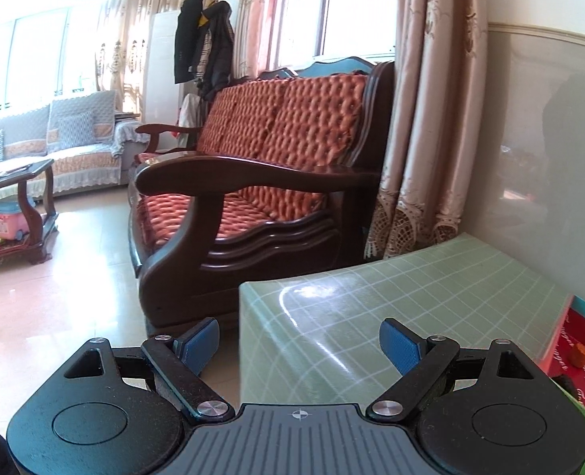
Checking: how far is the point at column 100, row 194 from my camera right now? Reply in plain English. It's 192.5 cm away.
Report the depth value at the point at column 328, row 369. Reply in plain English. Looks like 23.0 cm.
Going by depth from the camera, is the point at column 81, row 121 the nearer one relative to the point at column 153, row 269? No.
Under 20 cm from the camera, the point at column 515, row 108? No.
How far away does the point at column 411, row 100 sit from the point where this was shot? Reply in plain English. I'd estimate 55.7 cm.
what depth is the point at column 542, row 181 at
Reply in plain English. Its depth is about 45.3 cm.
